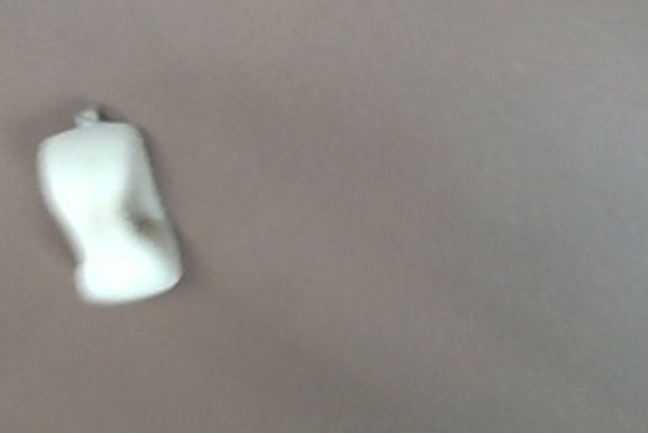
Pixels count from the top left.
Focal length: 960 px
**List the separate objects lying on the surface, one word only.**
Unclear

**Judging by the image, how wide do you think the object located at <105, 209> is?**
3.9 cm

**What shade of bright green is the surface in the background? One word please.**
Brownish-grey

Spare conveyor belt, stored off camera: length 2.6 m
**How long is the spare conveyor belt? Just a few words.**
2.6 m long

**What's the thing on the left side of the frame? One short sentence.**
It's a blurry, rounded whitish object with a small nub at its top end.

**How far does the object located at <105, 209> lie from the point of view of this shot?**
33.6 cm

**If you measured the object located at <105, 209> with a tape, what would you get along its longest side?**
7.0 cm

